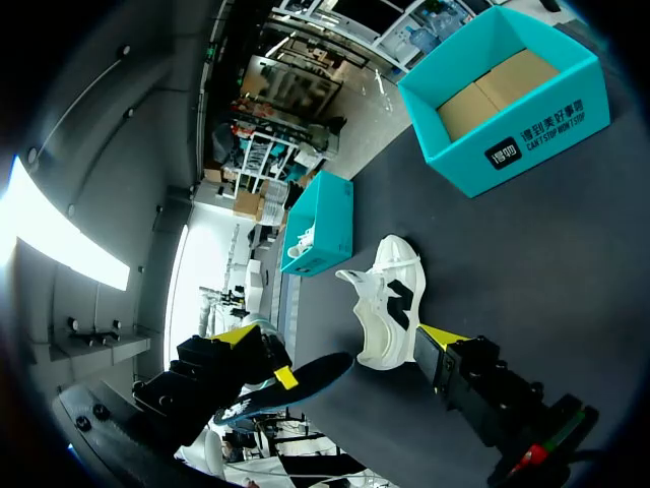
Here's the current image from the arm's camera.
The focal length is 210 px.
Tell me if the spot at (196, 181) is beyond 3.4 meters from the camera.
yes
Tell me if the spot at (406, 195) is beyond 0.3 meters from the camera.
yes
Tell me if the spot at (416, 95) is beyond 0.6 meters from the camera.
no
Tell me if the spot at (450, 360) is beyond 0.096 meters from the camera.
no
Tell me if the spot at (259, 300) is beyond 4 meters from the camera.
no
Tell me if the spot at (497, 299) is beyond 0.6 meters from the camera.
no
